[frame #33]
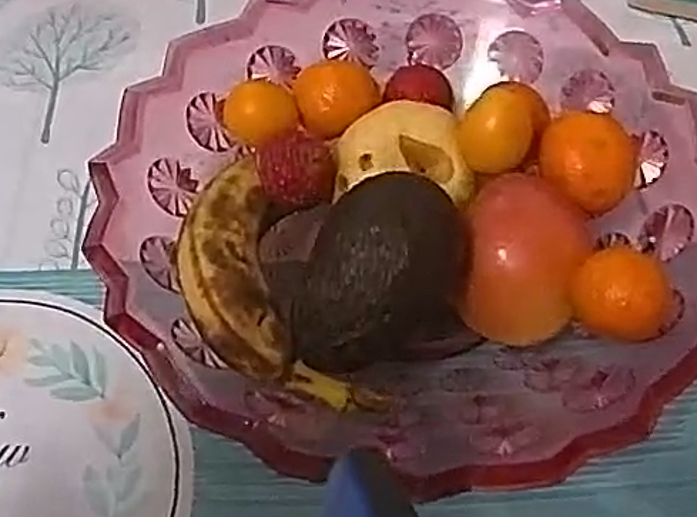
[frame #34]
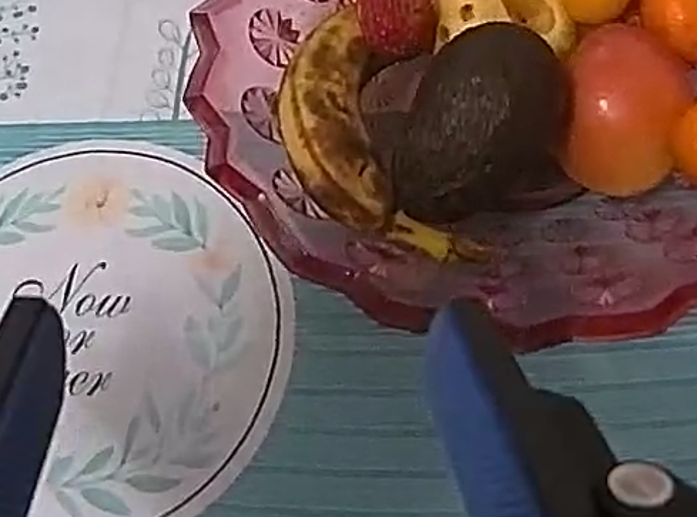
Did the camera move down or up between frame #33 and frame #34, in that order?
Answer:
Down
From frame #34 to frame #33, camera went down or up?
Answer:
Up
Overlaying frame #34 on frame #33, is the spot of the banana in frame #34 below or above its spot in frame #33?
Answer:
Above
